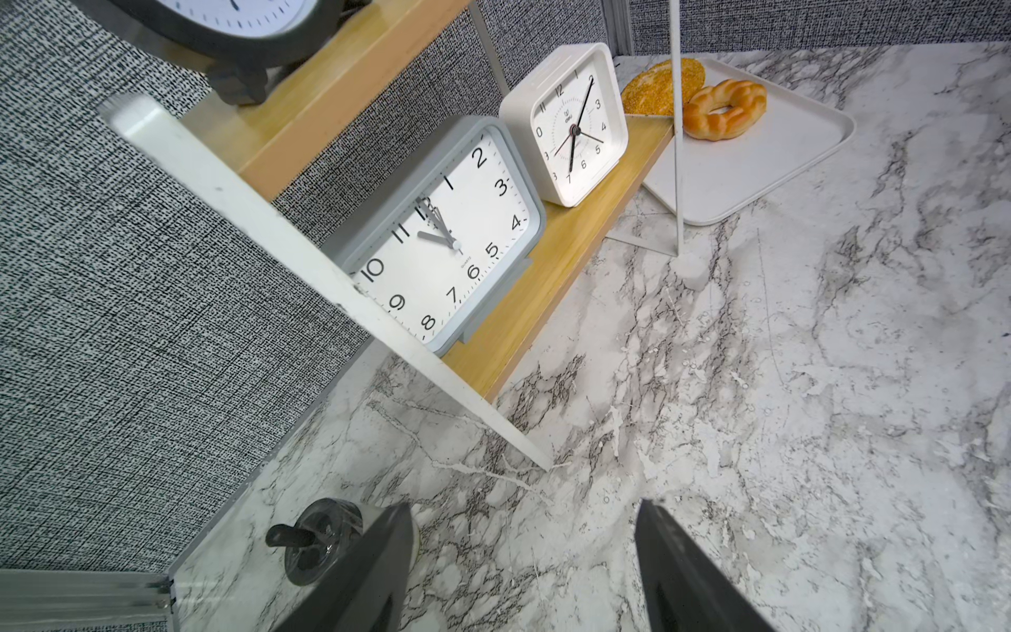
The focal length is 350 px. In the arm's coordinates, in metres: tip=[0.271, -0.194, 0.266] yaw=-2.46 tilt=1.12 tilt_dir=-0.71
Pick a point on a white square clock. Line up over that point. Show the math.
White square clock: at (563, 112)
Where the gripper would land: (630, 567)
Offset right in the image: about 0.026 m, after correcting for the viewing angle (in raw pixels, the point is left of the landing spot)
Offset up in the image: about 0.253 m
Image right, in the arm's axes = (cos(yaw), sin(yaw)) = (cos(-2.46), sin(-2.46)) = (-0.777, -0.630)
Image up, in the arm's axes = (-sin(yaw), cos(yaw)) = (0.630, -0.777)
Move = offset right * image right + offset up * image up = 0.026 * (-0.777, -0.630) + 0.253 * (0.630, -0.777) = (0.139, -0.213) m
Goal = tip + move = (0.271, -0.194) + (0.139, -0.213) = (0.410, -0.407) m
Length of the move = sqrt(0.139^2 + (-0.213)^2) = 0.254 m
Already lined up (within 0.02 m)? 0.254 >= 0.02, so no
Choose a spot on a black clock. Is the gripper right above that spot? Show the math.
Black clock: at (237, 40)
Where the gripper would land: (630, 567)
Offset right in the image: about -0.083 m
Offset up in the image: about 0.152 m
Image right, in the arm's axes = (cos(yaw), sin(yaw)) = (cos(-2.46), sin(-2.46)) = (-0.777, -0.630)
Image up, in the arm's axes = (-sin(yaw), cos(yaw)) = (0.630, -0.777)
Move = offset right * image right + offset up * image up = -0.083 * (-0.777, -0.630) + 0.152 * (0.630, -0.777) = (0.160, -0.066) m
Goal = tip + move = (0.271, -0.194) + (0.160, -0.066) = (0.431, -0.260) m
Length of the move = sqrt(0.160^2 + (-0.066)^2) = 0.173 m
Lined up (within 0.02 m)? 0.173 >= 0.02, so no
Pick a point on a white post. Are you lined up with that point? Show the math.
White post: at (135, 115)
Where the gripper would land: (630, 567)
Offset right in the image: about -0.063 m
Offset up in the image: about 0.074 m
Image right, in the arm's axes = (cos(yaw), sin(yaw)) = (cos(-2.46), sin(-2.46)) = (-0.777, -0.630)
Image up, in the arm's axes = (-sin(yaw), cos(yaw)) = (0.630, -0.777)
Move = offset right * image right + offset up * image up = -0.063 * (-0.777, -0.630) + 0.074 * (0.630, -0.777) = (0.096, -0.018) m
Goal = tip + move = (0.271, -0.194) + (0.096, -0.018) = (0.367, -0.212) m
Length of the move = sqrt(0.096^2 + (-0.018)^2) = 0.098 m
Lined up (within 0.02 m)? 0.098 >= 0.02, so no
